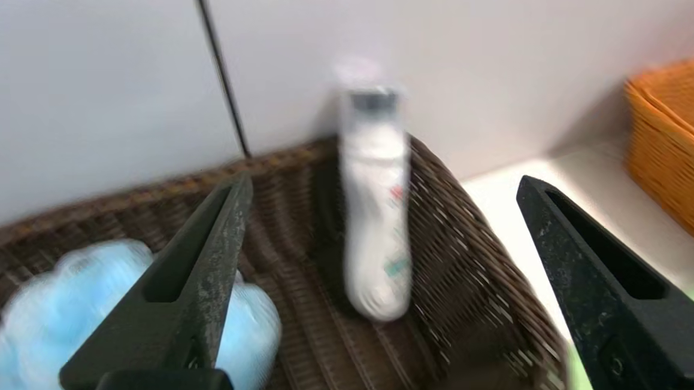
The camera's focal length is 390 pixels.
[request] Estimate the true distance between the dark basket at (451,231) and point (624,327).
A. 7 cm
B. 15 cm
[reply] B
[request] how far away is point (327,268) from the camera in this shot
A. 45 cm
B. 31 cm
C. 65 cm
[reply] B
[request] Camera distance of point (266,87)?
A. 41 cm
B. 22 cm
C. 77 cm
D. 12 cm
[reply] B
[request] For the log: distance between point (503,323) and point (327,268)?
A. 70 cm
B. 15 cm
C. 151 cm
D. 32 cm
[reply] B
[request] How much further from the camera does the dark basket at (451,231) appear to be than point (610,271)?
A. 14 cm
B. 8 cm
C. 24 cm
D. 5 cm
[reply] A
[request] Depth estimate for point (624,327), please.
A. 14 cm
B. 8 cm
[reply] B
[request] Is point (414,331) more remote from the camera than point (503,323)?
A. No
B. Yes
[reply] B
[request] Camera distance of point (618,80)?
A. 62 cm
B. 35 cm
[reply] B
